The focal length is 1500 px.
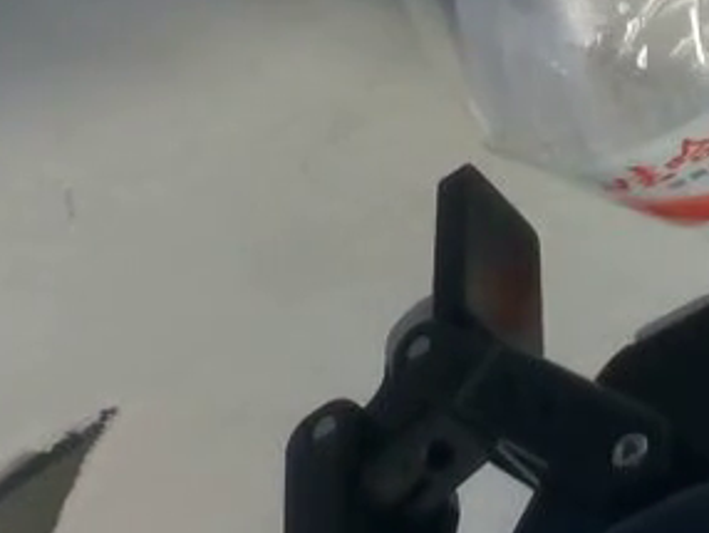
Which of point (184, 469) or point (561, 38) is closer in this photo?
point (561, 38)

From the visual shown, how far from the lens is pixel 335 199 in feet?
1.164

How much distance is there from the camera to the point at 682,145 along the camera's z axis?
245 millimetres

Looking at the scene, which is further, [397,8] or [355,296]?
[355,296]

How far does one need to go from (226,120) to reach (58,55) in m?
0.044

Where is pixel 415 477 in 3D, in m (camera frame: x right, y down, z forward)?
(0.007, 0.025, 0.182)

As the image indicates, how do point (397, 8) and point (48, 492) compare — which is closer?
point (397, 8)

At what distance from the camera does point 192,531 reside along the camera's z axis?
1.725ft

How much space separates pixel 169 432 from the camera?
44.5 cm

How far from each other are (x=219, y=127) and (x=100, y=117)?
0.086 feet

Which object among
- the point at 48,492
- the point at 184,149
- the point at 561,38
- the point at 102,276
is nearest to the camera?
the point at 561,38

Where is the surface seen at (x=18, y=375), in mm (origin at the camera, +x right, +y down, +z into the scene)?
(-81, 27, 383)

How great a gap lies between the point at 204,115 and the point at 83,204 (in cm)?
3.5

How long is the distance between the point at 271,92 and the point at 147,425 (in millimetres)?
154

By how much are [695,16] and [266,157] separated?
12.9cm

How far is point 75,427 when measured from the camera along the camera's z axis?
42.0 centimetres

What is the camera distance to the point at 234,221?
350 mm

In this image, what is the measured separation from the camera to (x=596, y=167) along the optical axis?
9.78 inches

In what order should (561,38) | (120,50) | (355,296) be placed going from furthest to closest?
(355,296), (120,50), (561,38)

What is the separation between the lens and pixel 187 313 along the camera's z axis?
383 mm

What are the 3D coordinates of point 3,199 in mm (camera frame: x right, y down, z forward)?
(-69, -13, 314)

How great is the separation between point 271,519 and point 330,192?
22.1 centimetres

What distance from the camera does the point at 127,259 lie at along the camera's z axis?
350mm
